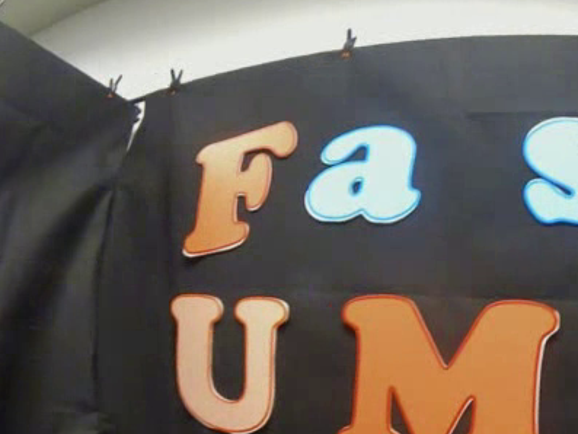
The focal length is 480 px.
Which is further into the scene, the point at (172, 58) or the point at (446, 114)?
The point at (172, 58).

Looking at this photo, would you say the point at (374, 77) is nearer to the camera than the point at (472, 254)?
No.

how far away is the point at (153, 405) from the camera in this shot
962 millimetres.

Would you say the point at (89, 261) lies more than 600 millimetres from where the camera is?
Yes.

